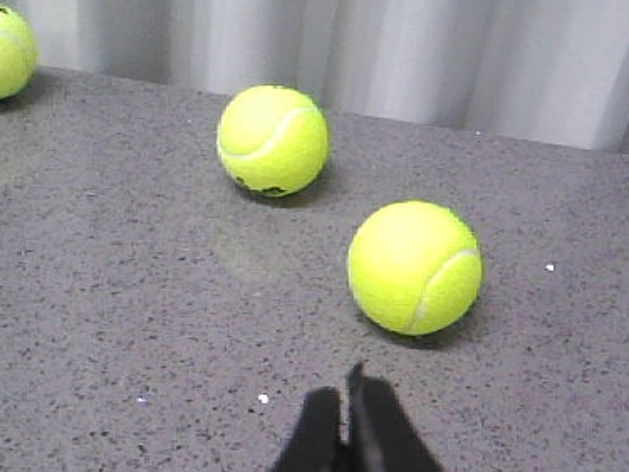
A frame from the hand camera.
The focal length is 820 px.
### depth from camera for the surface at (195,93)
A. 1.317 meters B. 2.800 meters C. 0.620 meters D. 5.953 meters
C

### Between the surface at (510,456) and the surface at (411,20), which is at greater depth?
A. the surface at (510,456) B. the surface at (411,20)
B

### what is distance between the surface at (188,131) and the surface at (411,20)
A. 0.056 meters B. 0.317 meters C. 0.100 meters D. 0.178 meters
D

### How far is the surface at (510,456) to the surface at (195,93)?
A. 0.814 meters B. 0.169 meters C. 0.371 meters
C

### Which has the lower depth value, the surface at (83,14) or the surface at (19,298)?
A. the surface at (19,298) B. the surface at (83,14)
A

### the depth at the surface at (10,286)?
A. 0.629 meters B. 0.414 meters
B

